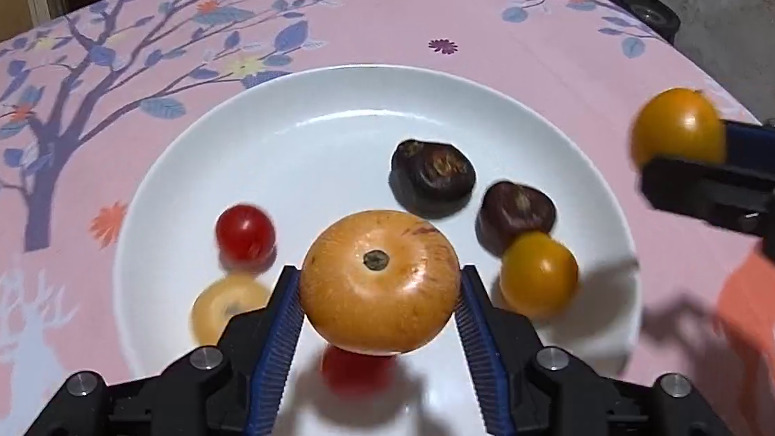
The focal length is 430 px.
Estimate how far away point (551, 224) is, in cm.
21.1
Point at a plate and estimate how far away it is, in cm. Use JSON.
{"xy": [315, 126], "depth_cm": 27.0}
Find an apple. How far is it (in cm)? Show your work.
Pixel: (379, 280)
Opposite edges: (301, 276), (459, 289)
Apparent size = √((459 - 301)² + (289 - 276)²) = 159 px
Actual size ≈ 4.2 cm
Depth = focal length · actual size / apparent size = 430 · 4.2 / 159 = 11.4 cm
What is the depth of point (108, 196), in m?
0.240
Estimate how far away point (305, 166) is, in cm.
25.4
